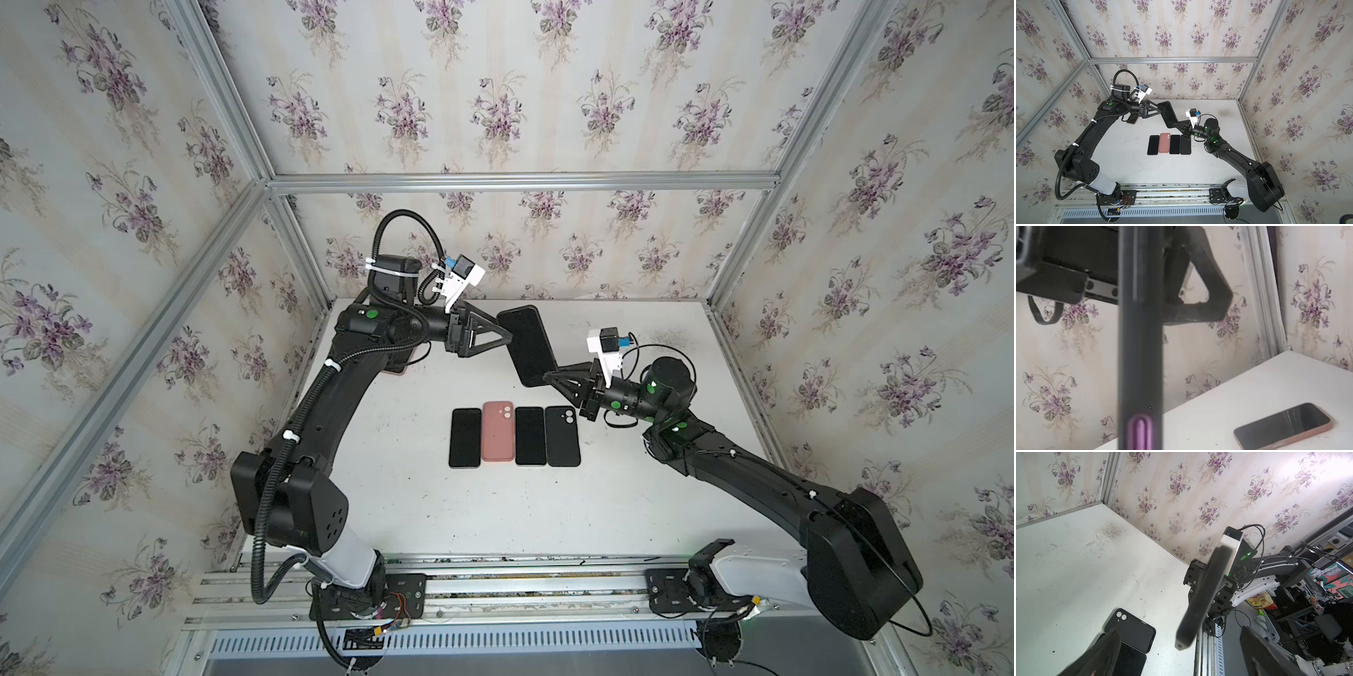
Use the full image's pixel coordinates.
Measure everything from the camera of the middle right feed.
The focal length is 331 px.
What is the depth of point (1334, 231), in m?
0.634
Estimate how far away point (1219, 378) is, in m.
0.853
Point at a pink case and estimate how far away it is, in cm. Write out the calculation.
Pixel: (1282, 427)
Endpoints: (1239, 444), (1325, 413)
Size in pixels = sqrt((1325 - 1239)**2 + (444 - 413)**2) = 91 px
Physical size ~ 15.2 cm
Depth = focal length * physical size / size in pixels = 331 * 15.2 / 91 = 55.3 cm
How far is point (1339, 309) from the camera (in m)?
0.667
